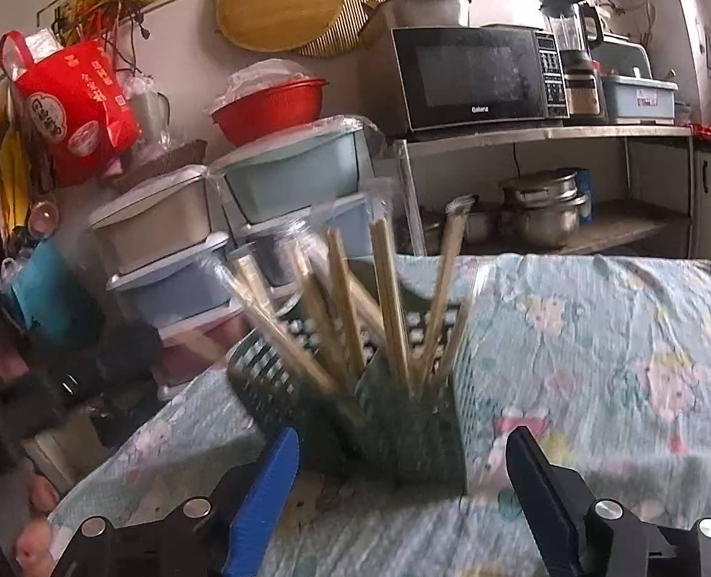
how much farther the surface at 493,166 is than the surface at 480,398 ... 887 mm
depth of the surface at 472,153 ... 1199 mm
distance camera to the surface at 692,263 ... 447 mm
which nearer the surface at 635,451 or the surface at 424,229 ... The surface at 635,451
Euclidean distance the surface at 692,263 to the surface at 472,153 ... 869 mm
